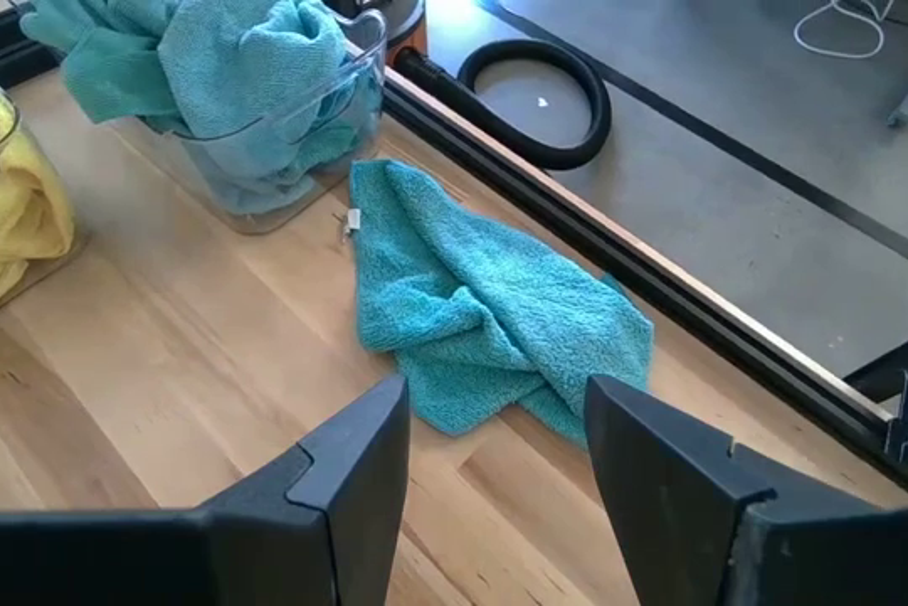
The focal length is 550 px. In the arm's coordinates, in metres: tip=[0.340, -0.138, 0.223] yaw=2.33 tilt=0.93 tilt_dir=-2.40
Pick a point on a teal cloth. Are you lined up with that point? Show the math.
Teal cloth: at (202, 66)
Going straight down, the gripper lands at: (466, 558)
Error right in the picture: about -0.171 m
Error up in the picture: about 0.274 m
Picture right, in the arm's axes = (cos(yaw), sin(yaw)) = (cos(2.33), sin(2.33)) = (-0.688, 0.725)
Picture up, in the arm's axes = (-sin(yaw), cos(yaw)) = (-0.725, -0.688)
Move = error right * picture right + error up * picture up = -0.171 * (-0.688, 0.725) + 0.274 * (-0.725, -0.688) = (-0.081, -0.312) m
Target = tip + move = (0.340, -0.138) + (-0.081, -0.312) = (0.259, -0.450) m
Length of the move = sqrt((-0.081)^2 + (-0.312)^2) = 0.322 m
Lined up (within 0.02 m)? 0.322 >= 0.02, so no
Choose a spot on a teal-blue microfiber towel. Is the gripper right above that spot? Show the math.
Teal-blue microfiber towel: at (501, 325)
Going straight down, the gripper lands at: (466, 558)
Error right in the picture: about 0.024 m
Error up in the picture: about 0.134 m
Picture right, in the arm's axes = (cos(yaw), sin(yaw)) = (cos(2.33), sin(2.33)) = (-0.688, 0.725)
Picture up, in the arm's axes = (-sin(yaw), cos(yaw)) = (-0.725, -0.688)
Move = error right * picture right + error up * picture up = 0.024 * (-0.688, 0.725) + 0.134 * (-0.725, -0.688) = (-0.114, -0.075) m
Target = tip + move = (0.340, -0.138) + (-0.114, -0.075) = (0.226, -0.213) m
Length of the move = sqrt((-0.114)^2 + (-0.075)^2) = 0.136 m
Lined up (within 0.02 m)? 0.136 >= 0.02, so no
